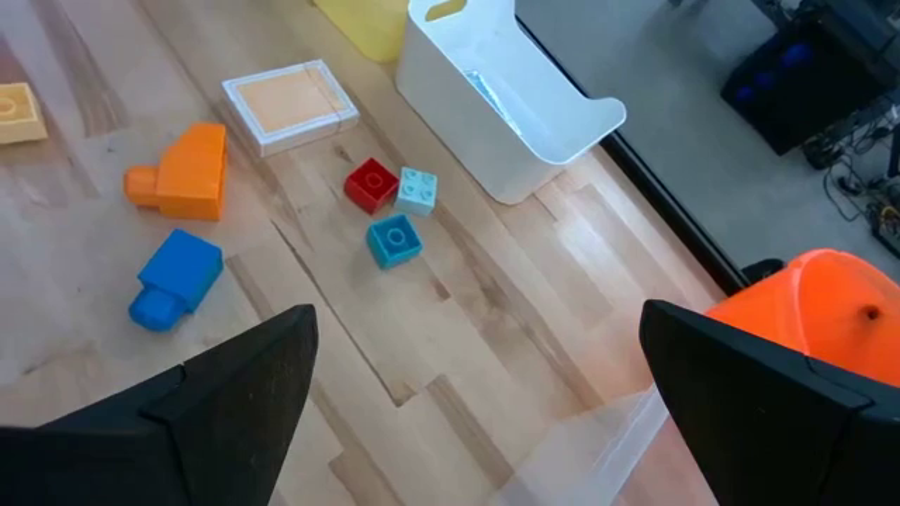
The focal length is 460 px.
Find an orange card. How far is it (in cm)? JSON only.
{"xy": [288, 104], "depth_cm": 37.4}
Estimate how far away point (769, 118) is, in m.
2.305
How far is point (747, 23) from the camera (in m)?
2.833
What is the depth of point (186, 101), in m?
0.364
